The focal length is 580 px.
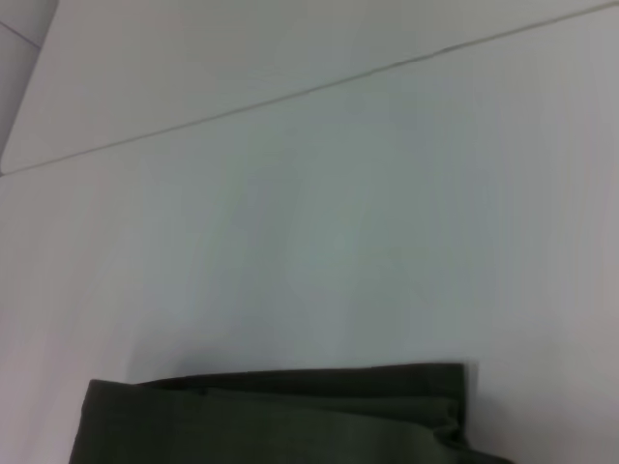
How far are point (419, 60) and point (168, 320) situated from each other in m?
0.242

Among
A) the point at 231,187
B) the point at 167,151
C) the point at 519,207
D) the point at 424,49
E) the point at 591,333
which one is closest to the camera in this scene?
the point at 591,333

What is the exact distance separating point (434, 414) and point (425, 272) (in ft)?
0.235

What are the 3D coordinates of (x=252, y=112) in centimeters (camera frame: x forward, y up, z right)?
(44.3, 9.1, -4.7)

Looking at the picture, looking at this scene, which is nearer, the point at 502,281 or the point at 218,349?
the point at 502,281

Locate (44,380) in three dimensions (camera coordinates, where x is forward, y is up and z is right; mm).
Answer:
(486, -121, -222)

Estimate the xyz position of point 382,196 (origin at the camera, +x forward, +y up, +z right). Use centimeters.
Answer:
(33.6, 2.1, 3.9)

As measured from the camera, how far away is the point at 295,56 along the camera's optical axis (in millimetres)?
437

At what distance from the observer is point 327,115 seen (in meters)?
0.392

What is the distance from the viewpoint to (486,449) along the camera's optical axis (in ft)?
0.818

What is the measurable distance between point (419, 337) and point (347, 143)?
0.139 metres

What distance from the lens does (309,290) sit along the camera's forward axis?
0.344 metres

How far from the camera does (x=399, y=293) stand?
305 millimetres

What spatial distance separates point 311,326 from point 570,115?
0.566ft

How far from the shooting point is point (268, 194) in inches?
15.69

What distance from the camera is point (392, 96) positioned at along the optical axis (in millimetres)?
361

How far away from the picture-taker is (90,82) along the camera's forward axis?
0.658 meters

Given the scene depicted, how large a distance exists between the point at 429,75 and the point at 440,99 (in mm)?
20

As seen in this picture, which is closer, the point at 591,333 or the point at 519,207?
the point at 591,333

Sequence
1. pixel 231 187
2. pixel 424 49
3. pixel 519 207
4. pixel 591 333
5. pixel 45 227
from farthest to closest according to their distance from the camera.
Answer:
pixel 45 227 → pixel 231 187 → pixel 424 49 → pixel 519 207 → pixel 591 333

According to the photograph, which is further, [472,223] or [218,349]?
[218,349]

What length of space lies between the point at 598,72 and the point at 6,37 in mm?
768

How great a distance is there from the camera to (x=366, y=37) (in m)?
0.397
